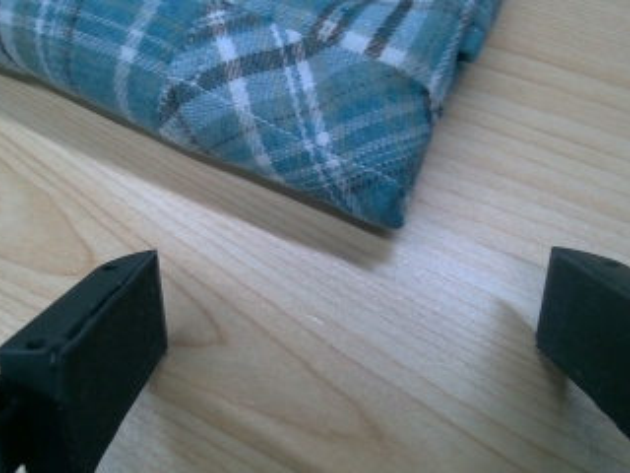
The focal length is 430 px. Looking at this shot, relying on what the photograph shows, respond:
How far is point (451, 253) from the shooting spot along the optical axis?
115 millimetres

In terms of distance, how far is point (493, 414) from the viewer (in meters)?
0.098

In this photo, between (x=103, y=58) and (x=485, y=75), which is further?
(x=485, y=75)

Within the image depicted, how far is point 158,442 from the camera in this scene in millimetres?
95

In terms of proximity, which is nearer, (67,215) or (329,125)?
(329,125)

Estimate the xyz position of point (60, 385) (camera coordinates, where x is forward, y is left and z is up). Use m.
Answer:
(0.054, 0.033, -0.019)

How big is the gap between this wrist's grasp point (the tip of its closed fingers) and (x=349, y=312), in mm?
13

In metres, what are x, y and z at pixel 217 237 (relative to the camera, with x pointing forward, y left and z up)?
(0.117, 0.027, 0.000)

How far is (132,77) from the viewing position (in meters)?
0.108

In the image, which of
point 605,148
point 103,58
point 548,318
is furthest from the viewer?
point 605,148

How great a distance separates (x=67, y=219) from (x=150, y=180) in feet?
0.082

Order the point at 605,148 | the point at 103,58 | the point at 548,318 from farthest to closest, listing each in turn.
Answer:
the point at 605,148, the point at 103,58, the point at 548,318

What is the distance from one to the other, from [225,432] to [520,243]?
0.292 ft

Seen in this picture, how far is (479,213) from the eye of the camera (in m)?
0.120

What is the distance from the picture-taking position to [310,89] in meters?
0.101

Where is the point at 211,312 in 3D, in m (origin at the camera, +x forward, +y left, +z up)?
(0.108, 0.026, -0.019)

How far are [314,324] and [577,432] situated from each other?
0.064 m

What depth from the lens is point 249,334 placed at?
0.105 metres

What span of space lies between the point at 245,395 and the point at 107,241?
0.186 feet

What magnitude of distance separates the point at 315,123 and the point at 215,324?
0.055 m

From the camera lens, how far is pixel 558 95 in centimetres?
14.0

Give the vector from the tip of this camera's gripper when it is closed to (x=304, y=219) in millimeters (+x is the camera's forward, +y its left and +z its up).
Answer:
(6, 10, 11)

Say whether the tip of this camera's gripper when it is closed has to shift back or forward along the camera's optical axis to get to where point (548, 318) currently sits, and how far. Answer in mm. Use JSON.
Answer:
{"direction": "back", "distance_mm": 26}

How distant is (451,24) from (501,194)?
0.157 ft

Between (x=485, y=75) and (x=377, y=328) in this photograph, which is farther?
(x=485, y=75)

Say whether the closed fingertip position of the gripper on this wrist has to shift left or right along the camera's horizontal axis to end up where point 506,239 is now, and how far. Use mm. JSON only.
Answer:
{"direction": "right", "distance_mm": 45}

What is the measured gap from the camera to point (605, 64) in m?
0.147
